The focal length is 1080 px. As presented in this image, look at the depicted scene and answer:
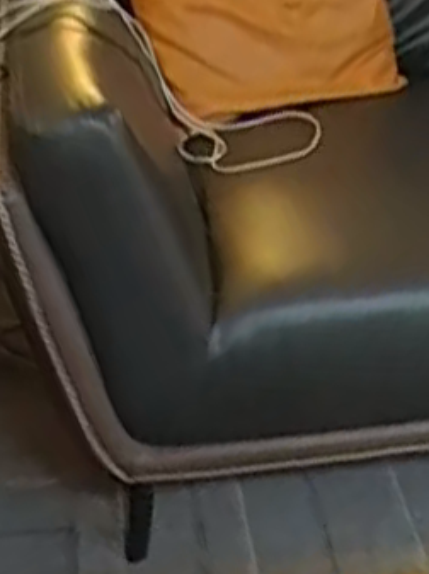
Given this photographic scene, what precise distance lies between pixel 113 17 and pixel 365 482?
0.708 meters

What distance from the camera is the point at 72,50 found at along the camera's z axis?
1372 millimetres

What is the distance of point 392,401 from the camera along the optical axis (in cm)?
134.5

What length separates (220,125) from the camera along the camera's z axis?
61.57 inches

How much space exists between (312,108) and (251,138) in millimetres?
130

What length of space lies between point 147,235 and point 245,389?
21.2 centimetres

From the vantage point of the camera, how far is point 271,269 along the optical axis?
1374 mm

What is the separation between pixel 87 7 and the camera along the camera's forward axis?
142.6cm

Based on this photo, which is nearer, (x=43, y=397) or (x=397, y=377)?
(x=397, y=377)

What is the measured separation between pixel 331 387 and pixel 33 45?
532 mm

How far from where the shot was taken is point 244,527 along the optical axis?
1.500 metres

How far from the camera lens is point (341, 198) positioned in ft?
4.709

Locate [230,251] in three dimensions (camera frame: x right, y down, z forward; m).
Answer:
(0.021, -0.045, 1.381)

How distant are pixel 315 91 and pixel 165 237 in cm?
47.4

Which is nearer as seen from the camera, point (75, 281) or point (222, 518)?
point (75, 281)

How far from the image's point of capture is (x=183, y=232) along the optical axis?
1.323 m

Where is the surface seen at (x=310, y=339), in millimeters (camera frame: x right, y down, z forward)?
(110, 60, 1232)

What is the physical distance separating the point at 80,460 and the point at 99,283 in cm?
35.8

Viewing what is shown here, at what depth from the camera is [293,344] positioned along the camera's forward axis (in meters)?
1.228

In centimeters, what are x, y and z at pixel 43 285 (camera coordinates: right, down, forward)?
(-17.4, -0.1, 112.6)
